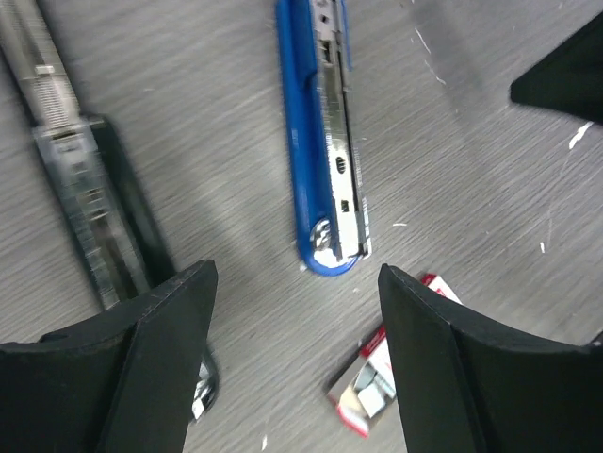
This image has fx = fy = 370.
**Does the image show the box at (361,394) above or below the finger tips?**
below

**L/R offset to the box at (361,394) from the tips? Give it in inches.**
1.5in to the right

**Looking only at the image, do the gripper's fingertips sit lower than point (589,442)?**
no

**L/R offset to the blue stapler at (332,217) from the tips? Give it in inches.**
0.7in to the right

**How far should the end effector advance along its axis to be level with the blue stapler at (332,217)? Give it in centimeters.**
approximately 4.1cm

